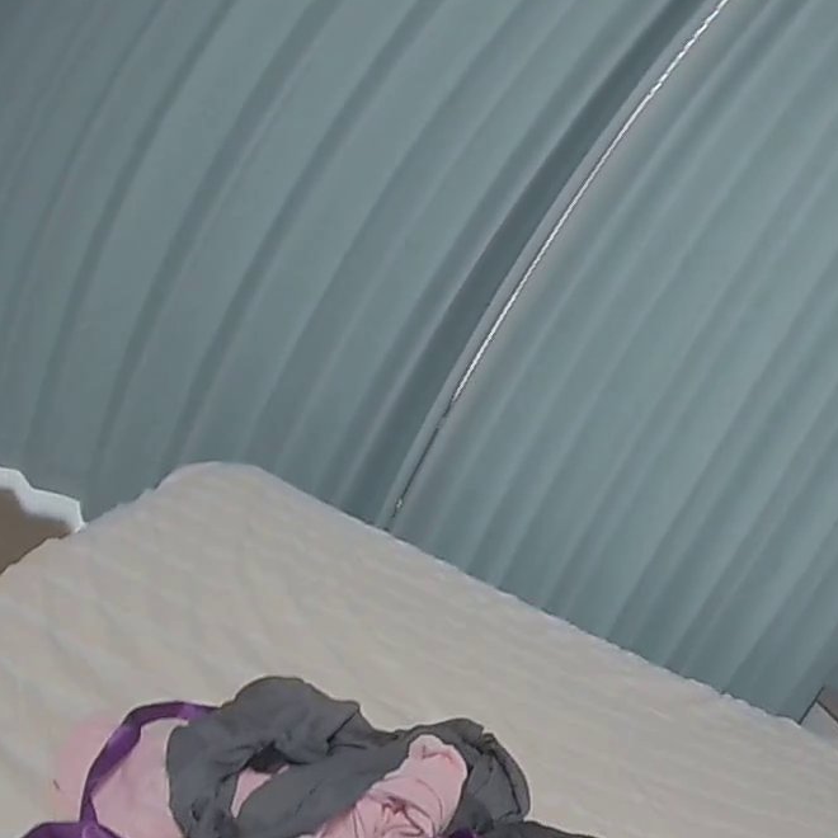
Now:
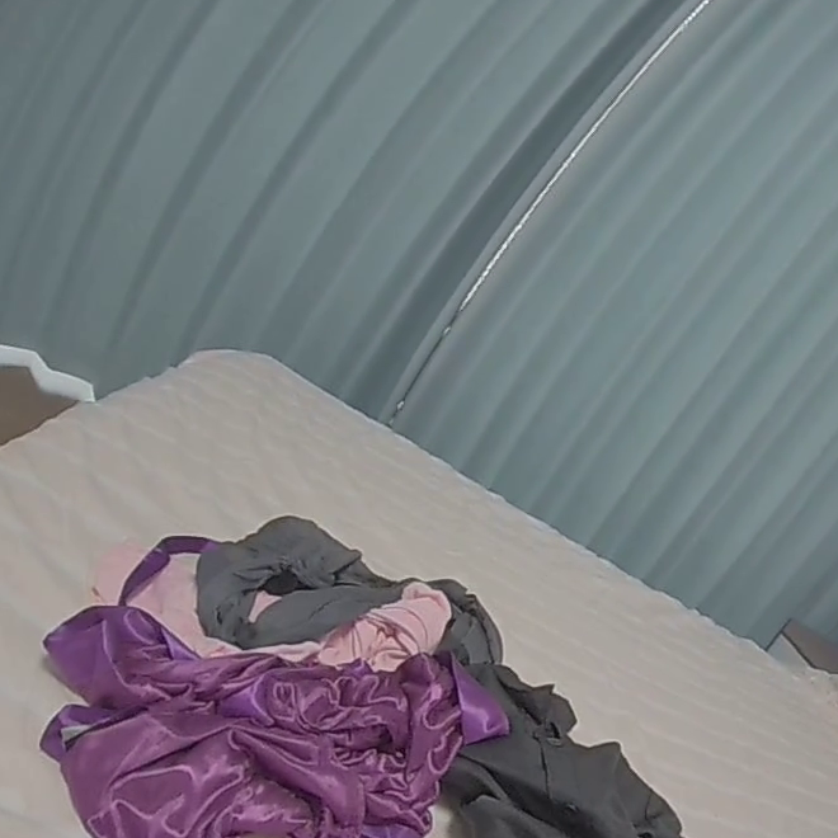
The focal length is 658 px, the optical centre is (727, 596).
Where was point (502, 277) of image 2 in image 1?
[495, 361]
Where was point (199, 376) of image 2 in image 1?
[178, 498]
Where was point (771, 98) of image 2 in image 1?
[756, 150]
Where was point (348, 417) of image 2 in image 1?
[343, 526]
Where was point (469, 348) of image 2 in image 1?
[467, 437]
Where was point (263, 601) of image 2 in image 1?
[247, 784]
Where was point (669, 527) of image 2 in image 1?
[692, 602]
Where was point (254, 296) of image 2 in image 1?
[239, 400]
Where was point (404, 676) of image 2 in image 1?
out of view
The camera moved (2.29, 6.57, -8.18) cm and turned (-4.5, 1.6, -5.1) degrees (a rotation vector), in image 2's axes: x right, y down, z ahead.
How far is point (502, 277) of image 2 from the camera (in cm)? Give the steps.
Match in image 1: (495, 361)
Lens distortion: too large to triangulate
Depth by eye ≈ 138.0 cm
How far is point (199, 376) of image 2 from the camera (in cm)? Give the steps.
Match in image 1: (178, 498)
Lens distortion: too large to triangulate
Depth by eye ≈ 81.0 cm
